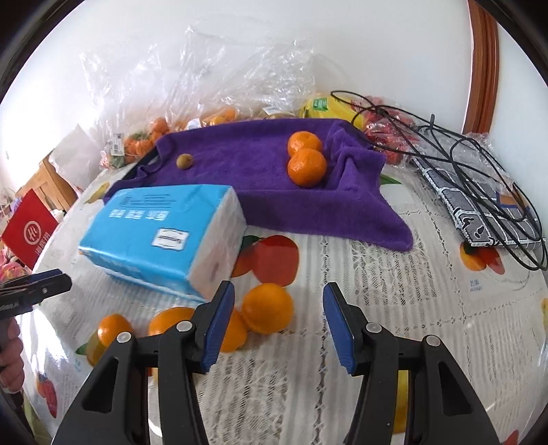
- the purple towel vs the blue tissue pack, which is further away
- The purple towel lies farther out.
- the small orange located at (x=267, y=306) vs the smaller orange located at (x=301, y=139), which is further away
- The smaller orange lies farther out.
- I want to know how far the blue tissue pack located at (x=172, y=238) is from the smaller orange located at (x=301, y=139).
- Approximately 196 millimetres.
